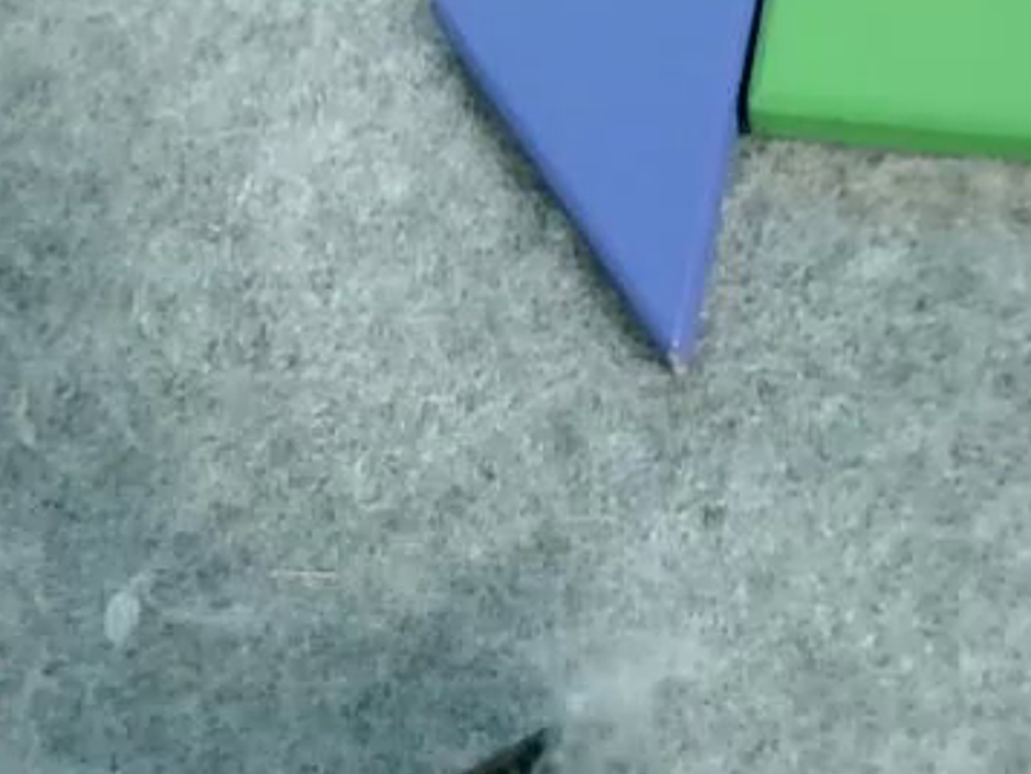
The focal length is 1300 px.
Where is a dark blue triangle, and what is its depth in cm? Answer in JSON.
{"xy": [628, 76], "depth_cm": 13.4}
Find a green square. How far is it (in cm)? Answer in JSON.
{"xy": [951, 4], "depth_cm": 12.8}
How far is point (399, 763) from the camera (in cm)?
13.9
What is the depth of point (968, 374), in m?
0.132
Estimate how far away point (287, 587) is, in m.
0.143
